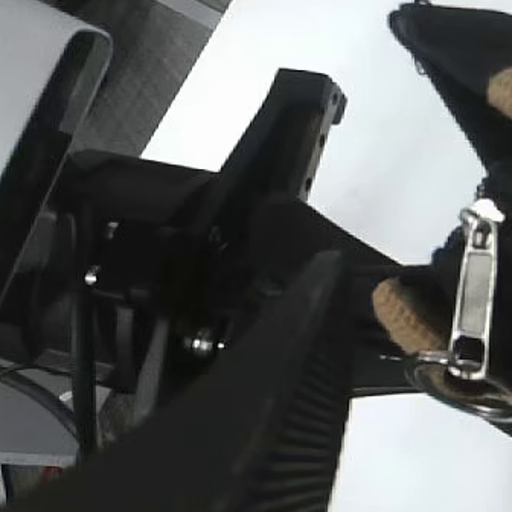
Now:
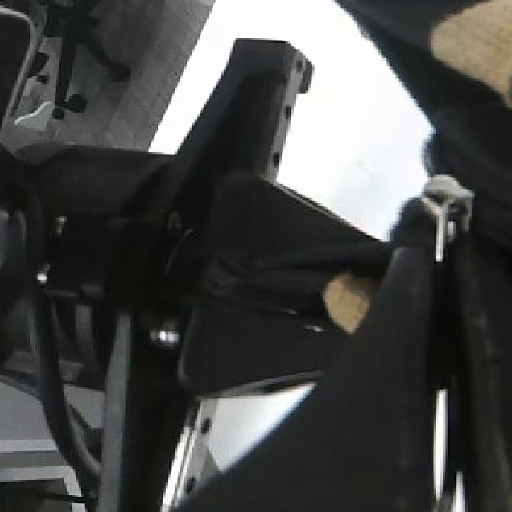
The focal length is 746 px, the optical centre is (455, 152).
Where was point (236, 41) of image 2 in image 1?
[279, 70]
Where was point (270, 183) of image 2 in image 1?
[307, 205]
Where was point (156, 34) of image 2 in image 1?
[137, 44]
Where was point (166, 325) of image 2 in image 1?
[200, 333]
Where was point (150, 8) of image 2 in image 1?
[132, 18]
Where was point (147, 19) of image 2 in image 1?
[129, 28]
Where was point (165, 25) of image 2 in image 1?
[147, 36]
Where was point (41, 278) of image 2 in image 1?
[90, 278]
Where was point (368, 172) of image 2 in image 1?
[361, 201]
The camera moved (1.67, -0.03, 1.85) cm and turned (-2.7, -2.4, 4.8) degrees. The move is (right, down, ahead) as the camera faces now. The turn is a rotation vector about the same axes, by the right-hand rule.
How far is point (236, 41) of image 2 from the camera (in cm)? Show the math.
Match in image 1: (279, 70)
Lens distortion: small
Corrected for the turn = (279, 70) rotated by (2.7, 2.4, -4.8) degrees = (303, 49)
Disparity in x = 303 - 236 = 67 px
Pixels from centre = 303 - 455 = -152 px
Depth = (focal length * move right - pixels from centre * move ahead) / disparity = (746 * 1.67 - (-152) * 1.85) / 67 = (1245.82 - (-281.2)) / 67 = 1527.02 / 67 = 22.8 cm
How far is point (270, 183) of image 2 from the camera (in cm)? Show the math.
Match in image 1: (307, 205)
Lens distortion: small
Corrected for the turn = (307, 205) rotated by (2.7, 2.4, -4.8) degrees = (343, 180)
Disparity in x = 343 - 270 = 73 px
Pixels from centre = 343 - 455 = -112 px
Depth = (focal length * move right - pixels from centre * move ahead) / disparity = (746 * 1.67 - (-112) * 1.85) / 73 = (1245.82 - (-207.2)) / 73 = 1453.02 / 73 = 19.9 cm
